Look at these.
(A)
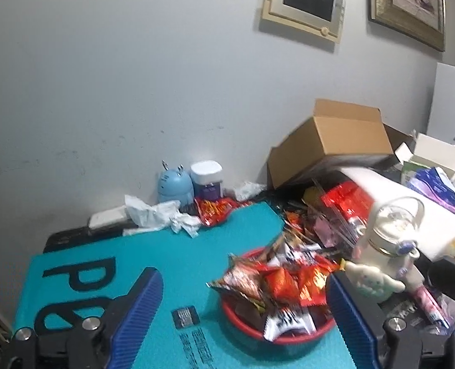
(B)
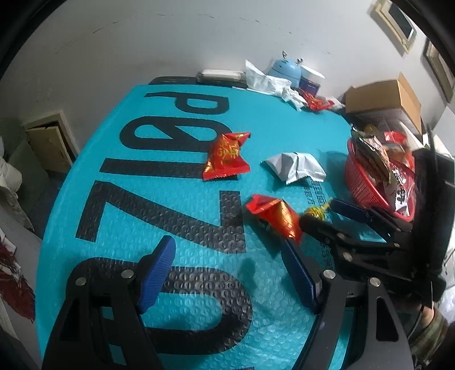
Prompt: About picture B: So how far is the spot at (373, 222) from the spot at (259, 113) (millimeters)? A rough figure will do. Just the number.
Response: 269

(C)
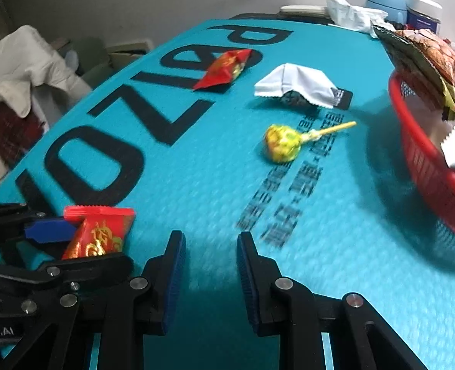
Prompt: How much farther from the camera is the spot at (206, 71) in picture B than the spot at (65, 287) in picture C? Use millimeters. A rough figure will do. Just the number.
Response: 289

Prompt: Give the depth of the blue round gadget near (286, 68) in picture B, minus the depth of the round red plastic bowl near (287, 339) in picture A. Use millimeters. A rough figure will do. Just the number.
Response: 86

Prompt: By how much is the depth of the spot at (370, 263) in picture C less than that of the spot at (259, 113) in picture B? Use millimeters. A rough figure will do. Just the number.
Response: 192

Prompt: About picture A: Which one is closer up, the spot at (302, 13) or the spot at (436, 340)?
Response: spot at (436, 340)

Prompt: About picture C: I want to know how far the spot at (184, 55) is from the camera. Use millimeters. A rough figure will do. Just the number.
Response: 333

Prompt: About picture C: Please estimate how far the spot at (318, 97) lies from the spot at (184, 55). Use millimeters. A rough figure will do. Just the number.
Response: 250

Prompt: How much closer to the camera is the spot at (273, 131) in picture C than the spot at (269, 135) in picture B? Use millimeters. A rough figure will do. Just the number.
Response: 112

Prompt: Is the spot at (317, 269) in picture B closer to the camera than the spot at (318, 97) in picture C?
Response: yes

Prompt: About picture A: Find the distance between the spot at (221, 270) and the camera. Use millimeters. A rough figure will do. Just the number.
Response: 442

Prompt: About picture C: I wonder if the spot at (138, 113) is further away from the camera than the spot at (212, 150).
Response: yes

